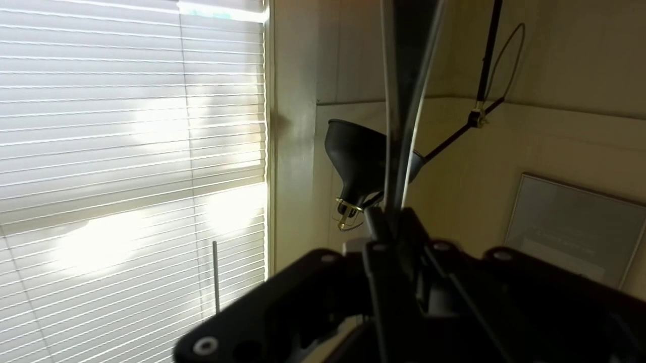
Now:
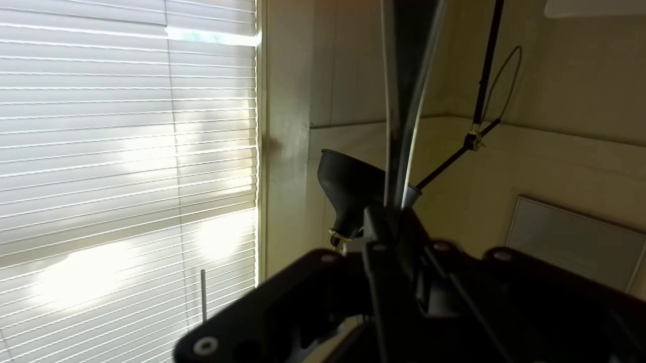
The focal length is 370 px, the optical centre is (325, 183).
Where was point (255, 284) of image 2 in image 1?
[265, 258]
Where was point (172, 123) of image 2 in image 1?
[185, 96]
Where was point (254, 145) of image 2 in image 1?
[263, 120]
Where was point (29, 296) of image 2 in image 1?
[53, 259]
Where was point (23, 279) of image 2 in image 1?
[45, 243]
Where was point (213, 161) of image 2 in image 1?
[223, 134]
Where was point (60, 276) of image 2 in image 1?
[80, 242]
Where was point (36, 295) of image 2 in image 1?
[58, 259]
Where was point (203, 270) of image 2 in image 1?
[214, 242]
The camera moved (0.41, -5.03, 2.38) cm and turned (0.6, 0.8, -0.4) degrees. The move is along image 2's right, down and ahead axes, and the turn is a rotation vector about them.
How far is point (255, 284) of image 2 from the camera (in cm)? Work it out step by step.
Same point in image 1: (265, 258)
Lens distortion: small
With the camera's turn undone = (265, 258) rotated by (-0.6, -0.8, 0.4) degrees = (259, 262)
Disparity in y = 262 − 284 = -22 px
Pixels from centre = 262 − 183 = 79 px
Depth = (focal length × move down − pixels from centre × move ahead) ÷ disparity = (370 × (-5.03) − 79 × 2.38) ÷ (-22) = (-1861.1 − 188.02) ÷ (-22) = -2049.12 ÷ (-22) = 93.1 cm
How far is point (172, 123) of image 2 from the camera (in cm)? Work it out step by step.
Same point in image 1: (185, 96)
Lens distortion: small
With the camera's turn undone = (185, 96) rotated by (-0.6, -0.8, 0.4) degrees = (180, 99)
Disparity in y = 99 − 123 = -24 px
Pixels from centre = 99 − 183 = -84 px
Depth = (focal length × move down − pixels from centre × move ahead) ÷ disparity = (370 × (-5.03) − (-84) × 2.38) ÷ (-24) = (-1861.1 − (-199.92)) ÷ (-24) = -1661.18 ÷ (-24) = 69.2 cm
